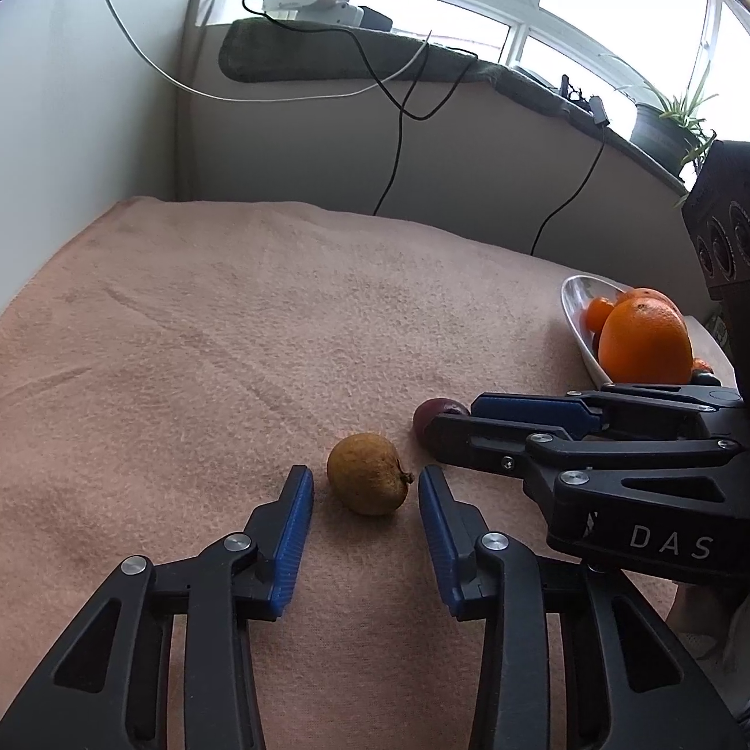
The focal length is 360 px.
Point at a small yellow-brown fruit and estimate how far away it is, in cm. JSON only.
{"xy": [368, 480], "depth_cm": 11.1}
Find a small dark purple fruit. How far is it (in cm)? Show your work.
Location: (426, 417)
Opposite edges: (414, 431), (456, 401)
Span in the image = sqrt((456 - 414)^2 + (431 - 401)^2) = 52 px
Actual span ≈ 2.2 cm
Depth = focal length * actual span / span in the image = 360 * 2.2 / 52 = 15.2 cm
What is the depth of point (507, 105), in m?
0.306
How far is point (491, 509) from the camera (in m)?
0.133
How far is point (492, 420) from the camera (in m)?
0.119
